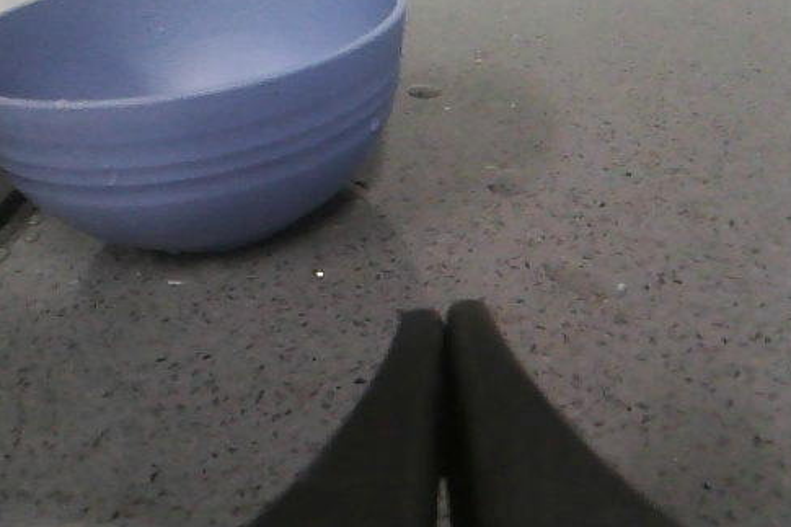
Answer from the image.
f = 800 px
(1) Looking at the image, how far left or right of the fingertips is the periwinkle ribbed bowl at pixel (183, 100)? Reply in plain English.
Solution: From here, 6.7 cm to the left.
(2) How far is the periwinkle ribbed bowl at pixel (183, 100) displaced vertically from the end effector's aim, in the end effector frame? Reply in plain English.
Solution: 1.1 cm up in the tool frame.
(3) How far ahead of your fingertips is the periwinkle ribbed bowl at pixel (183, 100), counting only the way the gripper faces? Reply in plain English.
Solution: About 9.8 cm, forward only.
